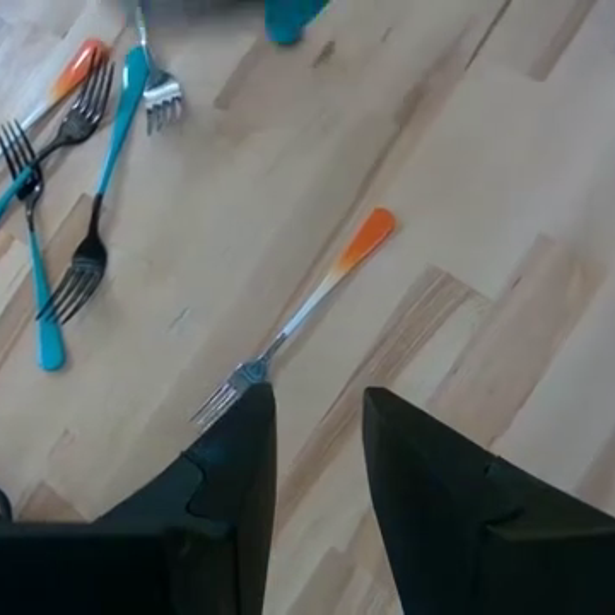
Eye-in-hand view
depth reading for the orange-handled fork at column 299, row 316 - 0.337 m.
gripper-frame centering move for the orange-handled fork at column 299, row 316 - Right: 0.007 m, down: 0.062 m.
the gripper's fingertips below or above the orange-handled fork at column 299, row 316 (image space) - Below.
